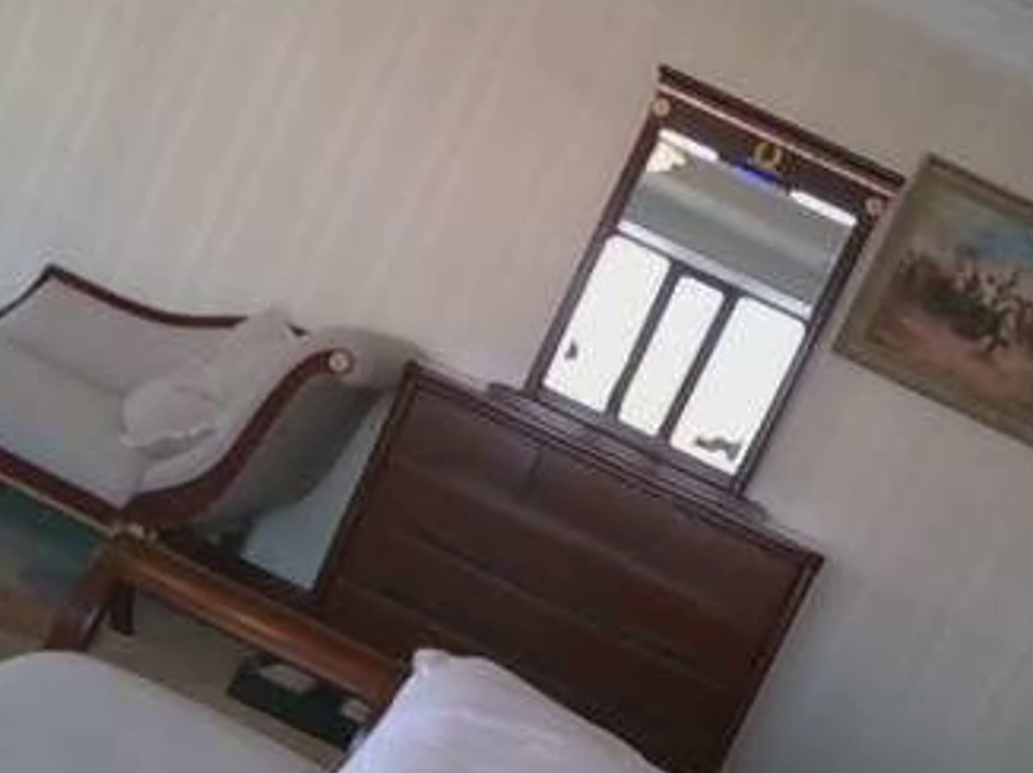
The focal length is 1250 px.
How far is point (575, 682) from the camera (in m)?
3.099
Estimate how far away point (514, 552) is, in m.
3.076
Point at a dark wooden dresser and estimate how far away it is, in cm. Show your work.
Position in the image: (505, 533)
Edge pixels: (362, 484), (772, 660)
Size in the image = sqrt((772 - 362)^2 + (660 - 484)^2) = 446 px
Physical size ≈ 110.1 cm
Depth = focal length * physical size / size in the image = 1250 * 110.1 / 446 = 308.6 cm
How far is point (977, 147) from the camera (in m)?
3.352
